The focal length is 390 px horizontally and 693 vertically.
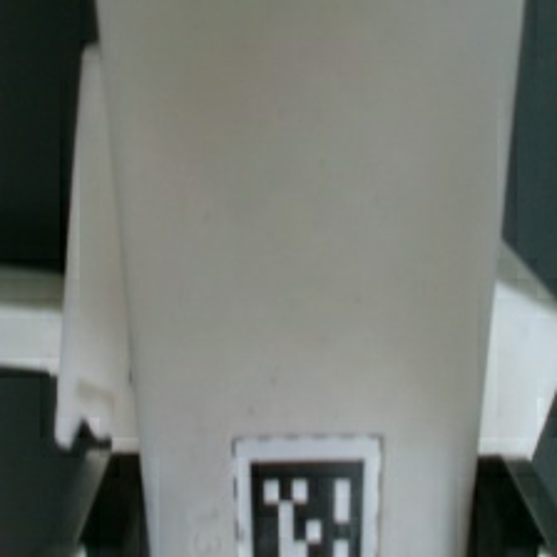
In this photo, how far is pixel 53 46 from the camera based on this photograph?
205 mm

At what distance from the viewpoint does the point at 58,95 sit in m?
0.210

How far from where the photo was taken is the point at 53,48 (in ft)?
0.673

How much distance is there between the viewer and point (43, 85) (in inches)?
8.23

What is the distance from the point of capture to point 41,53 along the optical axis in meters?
0.206

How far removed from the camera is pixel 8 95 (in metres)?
0.211

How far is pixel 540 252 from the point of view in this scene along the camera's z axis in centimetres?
22.7

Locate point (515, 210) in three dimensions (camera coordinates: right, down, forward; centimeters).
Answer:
(13.2, -2.0, 22.3)

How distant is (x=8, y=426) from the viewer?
234 mm

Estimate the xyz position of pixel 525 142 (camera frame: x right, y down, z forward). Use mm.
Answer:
(133, -40, 215)

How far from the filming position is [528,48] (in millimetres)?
206

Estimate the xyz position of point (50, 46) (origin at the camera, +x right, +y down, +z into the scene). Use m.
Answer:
(-0.120, -0.067, 0.205)
